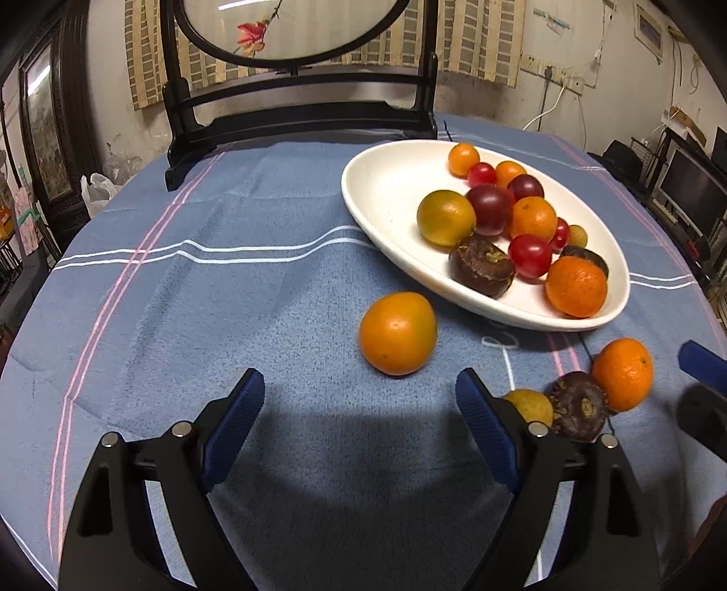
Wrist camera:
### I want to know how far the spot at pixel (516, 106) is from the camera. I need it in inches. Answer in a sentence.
The distance from the camera to the spot at pixel (516, 106) is 30.3 inches.

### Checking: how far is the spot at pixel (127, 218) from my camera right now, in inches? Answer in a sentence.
The camera is separated from the spot at pixel (127, 218) by 9.1 inches.

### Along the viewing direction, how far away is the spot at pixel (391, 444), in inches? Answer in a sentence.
In camera coordinates, the spot at pixel (391, 444) has a depth of 4.4 inches.

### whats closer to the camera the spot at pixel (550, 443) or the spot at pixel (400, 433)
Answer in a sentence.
In this photo, of the spot at pixel (550, 443) and the spot at pixel (400, 433), the one closer to the camera is the spot at pixel (550, 443).

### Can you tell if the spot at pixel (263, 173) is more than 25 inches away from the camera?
Nope.

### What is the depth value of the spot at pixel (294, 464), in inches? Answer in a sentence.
The z-distance from the camera to the spot at pixel (294, 464) is 4.1 inches.

